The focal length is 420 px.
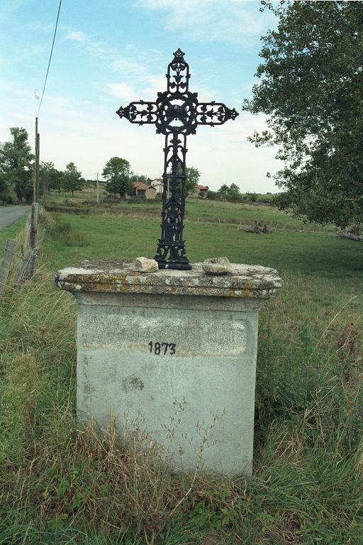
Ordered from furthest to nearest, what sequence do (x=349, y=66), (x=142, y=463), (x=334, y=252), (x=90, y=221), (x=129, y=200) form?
(x=129, y=200)
(x=90, y=221)
(x=334, y=252)
(x=349, y=66)
(x=142, y=463)

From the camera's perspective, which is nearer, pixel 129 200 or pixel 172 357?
pixel 172 357

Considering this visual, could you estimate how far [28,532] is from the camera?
89.9 inches

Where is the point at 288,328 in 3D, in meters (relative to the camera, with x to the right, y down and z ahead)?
(1.57, 0.83, 6.23)

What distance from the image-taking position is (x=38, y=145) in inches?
540

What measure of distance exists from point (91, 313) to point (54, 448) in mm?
900

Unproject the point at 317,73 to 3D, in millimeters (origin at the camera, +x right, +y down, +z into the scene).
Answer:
(4076, -5940, 12672)

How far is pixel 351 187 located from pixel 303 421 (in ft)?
31.9

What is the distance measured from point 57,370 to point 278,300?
19.3 ft

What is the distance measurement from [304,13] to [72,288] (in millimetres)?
12541

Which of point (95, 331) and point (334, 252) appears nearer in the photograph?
point (95, 331)

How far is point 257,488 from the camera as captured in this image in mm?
2699

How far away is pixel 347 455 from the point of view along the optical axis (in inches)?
115

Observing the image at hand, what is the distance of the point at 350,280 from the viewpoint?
38.8 feet

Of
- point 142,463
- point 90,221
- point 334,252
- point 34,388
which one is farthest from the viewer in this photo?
point 90,221

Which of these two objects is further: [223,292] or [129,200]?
[129,200]

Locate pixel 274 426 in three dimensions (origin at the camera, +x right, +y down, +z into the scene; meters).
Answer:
(0.71, 1.17, 3.24)

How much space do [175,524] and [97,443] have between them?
2.25ft

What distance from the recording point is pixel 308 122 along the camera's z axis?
39.3 feet

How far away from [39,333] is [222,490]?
2514 mm

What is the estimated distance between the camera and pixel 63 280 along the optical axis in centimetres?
274

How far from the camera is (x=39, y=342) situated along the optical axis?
4.32m

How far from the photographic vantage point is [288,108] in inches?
525
